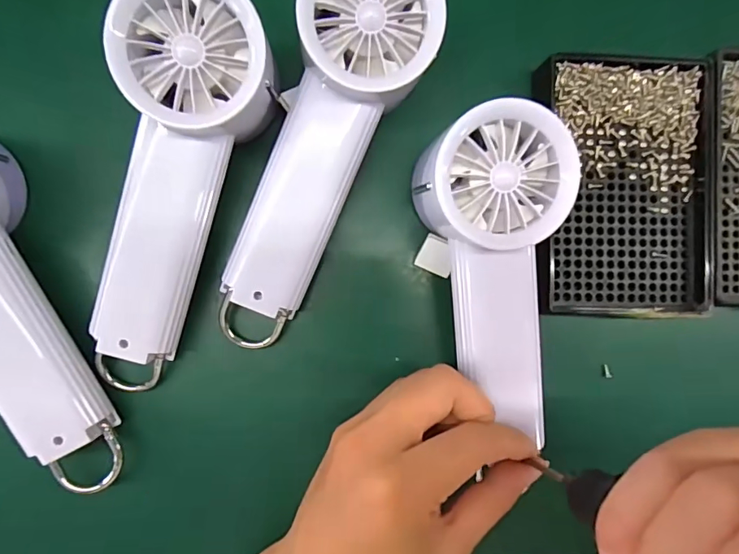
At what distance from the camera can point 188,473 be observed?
26.1 cm

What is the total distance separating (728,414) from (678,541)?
8.75 inches

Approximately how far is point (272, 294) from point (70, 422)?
0.372 feet

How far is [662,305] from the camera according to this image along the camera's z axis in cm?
25.5

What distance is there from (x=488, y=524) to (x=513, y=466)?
0.028 m

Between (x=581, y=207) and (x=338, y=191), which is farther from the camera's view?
(x=581, y=207)

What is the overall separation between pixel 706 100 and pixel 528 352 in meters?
0.170

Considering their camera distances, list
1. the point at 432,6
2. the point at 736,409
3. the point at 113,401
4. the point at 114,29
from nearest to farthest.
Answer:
the point at 114,29 → the point at 432,6 → the point at 113,401 → the point at 736,409

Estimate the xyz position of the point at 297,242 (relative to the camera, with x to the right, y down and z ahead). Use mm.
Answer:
(-35, -16, 222)

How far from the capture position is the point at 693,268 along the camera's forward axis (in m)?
0.255

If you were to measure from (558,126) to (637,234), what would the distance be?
0.313 ft

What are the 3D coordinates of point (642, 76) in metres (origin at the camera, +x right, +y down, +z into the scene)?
(0.148, -0.108, 0.254)

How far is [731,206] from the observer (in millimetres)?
260

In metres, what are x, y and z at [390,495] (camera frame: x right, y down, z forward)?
(0.008, 0.083, 0.173)

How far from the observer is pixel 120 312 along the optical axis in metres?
0.217

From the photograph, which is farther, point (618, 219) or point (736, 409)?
point (736, 409)

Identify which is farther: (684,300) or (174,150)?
(684,300)

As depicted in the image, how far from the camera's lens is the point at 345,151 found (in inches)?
8.69

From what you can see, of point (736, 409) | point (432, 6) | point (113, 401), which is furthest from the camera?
point (736, 409)

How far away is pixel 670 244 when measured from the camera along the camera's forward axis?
10.11 inches

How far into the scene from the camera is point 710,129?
0.821 feet

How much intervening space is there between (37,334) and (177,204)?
0.090 meters

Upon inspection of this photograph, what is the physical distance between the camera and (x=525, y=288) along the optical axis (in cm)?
22.6
